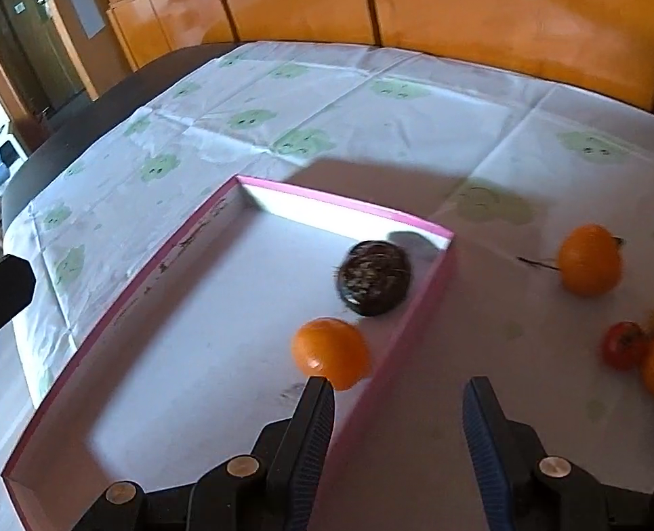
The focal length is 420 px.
[INFO] the point at x=414, y=508 depth (from camera): 17 cm
[INFO] camera distance difference the point at x=347, y=53 vs the point at x=455, y=424: 32 cm
[INFO] range to the point at x=198, y=445: 21 cm
[INFO] nearer to lens (the point at x=117, y=73 / the point at x=489, y=304): The point at x=489, y=304
[INFO] depth reading for the point at x=221, y=389: 23 cm
